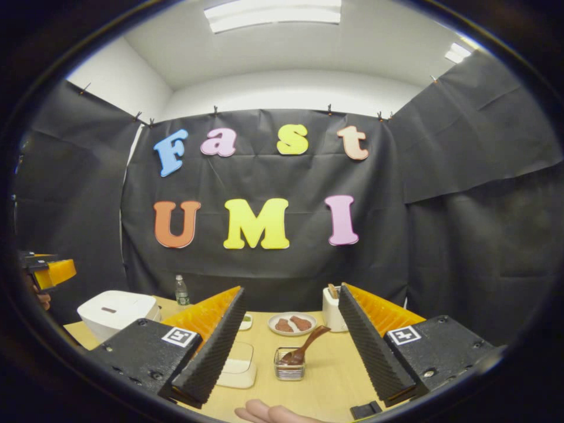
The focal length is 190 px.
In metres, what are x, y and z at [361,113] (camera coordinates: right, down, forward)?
(0.664, -0.948, 1.300)

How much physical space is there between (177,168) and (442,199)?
1.528 meters

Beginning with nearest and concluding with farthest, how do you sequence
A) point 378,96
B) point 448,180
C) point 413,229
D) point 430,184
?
1. point 448,180
2. point 430,184
3. point 413,229
4. point 378,96

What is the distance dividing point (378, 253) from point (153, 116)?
245.6cm

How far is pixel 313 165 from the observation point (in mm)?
1106

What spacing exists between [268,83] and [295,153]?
1.162 meters

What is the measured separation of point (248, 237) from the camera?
1005 mm

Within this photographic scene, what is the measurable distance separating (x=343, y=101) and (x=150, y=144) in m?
1.643

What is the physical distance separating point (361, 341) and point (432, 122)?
4.191ft

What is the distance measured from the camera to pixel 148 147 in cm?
101.4

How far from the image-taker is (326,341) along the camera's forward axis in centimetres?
50.2

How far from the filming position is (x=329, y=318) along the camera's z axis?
0.572 meters

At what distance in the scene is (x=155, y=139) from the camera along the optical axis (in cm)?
103.7

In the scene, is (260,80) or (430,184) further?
(260,80)

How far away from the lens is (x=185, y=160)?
1056 mm

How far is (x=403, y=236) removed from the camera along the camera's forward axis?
3.165ft

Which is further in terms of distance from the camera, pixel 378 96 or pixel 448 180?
pixel 378 96

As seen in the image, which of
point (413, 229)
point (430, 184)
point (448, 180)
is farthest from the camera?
point (413, 229)

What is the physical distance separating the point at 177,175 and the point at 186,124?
46.0cm

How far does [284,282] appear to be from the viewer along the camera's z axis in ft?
3.073

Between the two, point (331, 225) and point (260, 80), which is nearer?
point (331, 225)

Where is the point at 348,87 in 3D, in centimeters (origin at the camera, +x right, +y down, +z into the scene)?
(66.2, -145.1, 144.4)

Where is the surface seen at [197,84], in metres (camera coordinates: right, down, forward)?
(-1.034, -1.727, 1.601)
